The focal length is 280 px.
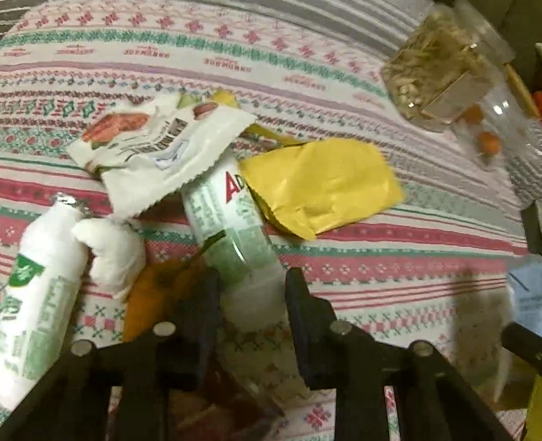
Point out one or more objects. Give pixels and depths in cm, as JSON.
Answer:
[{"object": "white bottle", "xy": [234, 226], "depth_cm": 12.7}]

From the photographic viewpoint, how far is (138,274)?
0.400 feet

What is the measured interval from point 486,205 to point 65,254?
41.3 cm

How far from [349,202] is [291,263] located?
0.059 meters

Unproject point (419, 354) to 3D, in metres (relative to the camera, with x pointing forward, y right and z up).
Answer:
(0.065, 0.043, -0.039)

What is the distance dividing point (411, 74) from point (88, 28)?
0.333 metres

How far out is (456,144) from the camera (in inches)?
11.57

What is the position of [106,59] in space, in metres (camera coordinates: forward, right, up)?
(0.167, -0.131, 0.129)

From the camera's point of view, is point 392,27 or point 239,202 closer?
point 239,202

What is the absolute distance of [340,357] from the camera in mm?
72

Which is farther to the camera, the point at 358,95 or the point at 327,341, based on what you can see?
the point at 358,95

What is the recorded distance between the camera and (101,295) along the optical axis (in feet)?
0.406

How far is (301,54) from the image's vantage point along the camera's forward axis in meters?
0.237

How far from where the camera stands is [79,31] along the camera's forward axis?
16.6cm

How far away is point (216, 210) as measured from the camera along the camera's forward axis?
0.127 metres

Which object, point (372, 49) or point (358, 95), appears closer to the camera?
point (358, 95)

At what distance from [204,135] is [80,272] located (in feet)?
0.290

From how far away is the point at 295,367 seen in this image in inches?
5.77
